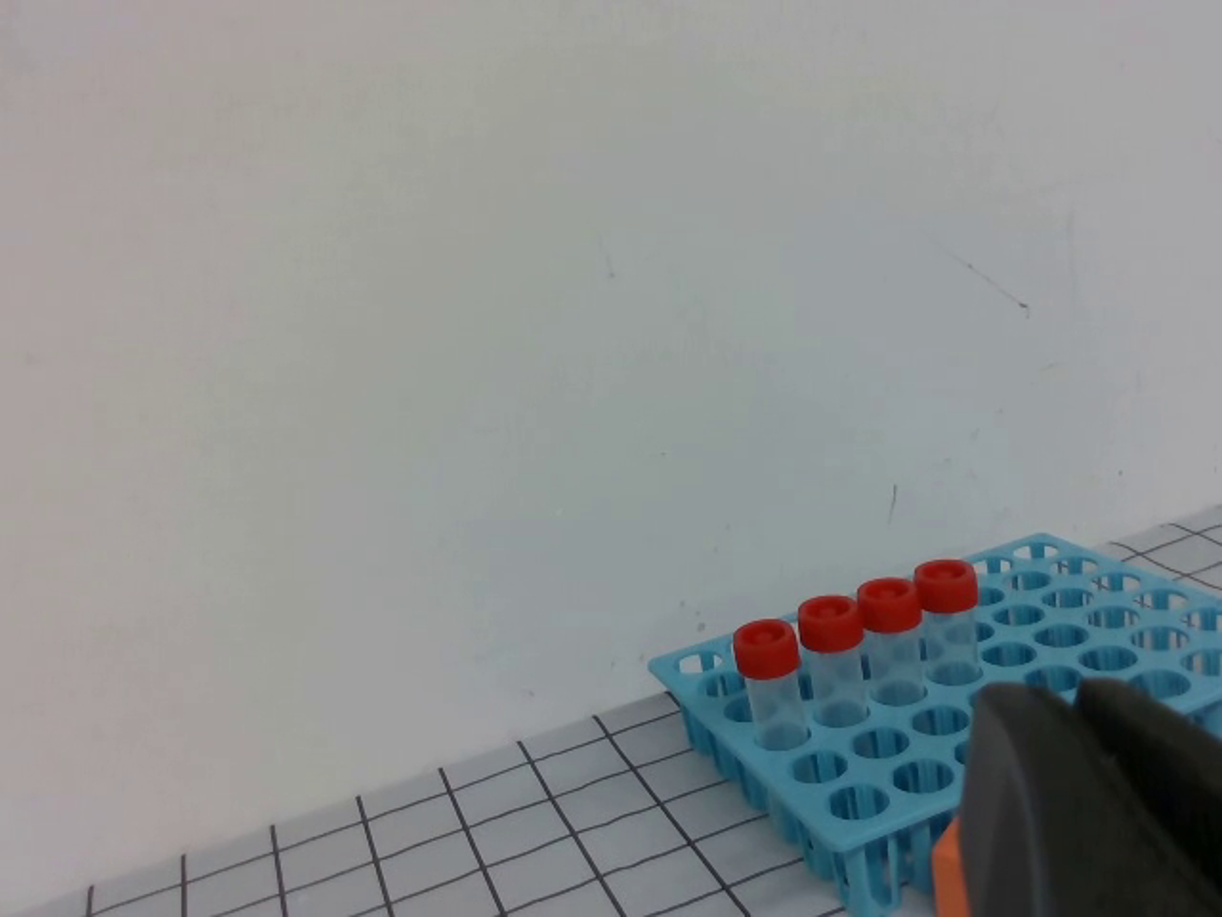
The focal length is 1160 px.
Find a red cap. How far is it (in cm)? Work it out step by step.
Position in the image: (766, 644)
Endpoints: (736, 655), (796, 643)
Apparent size = √((796 − 736)² + (655 − 643)²) = 61 px
Real size ≈ 2.6 cm
Depth = focal length × real size ÷ apparent size = 1160 × 2.6 ÷ 61 = 49.4 cm
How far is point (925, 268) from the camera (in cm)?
68.3
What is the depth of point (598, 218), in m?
0.604
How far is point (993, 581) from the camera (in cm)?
65.6
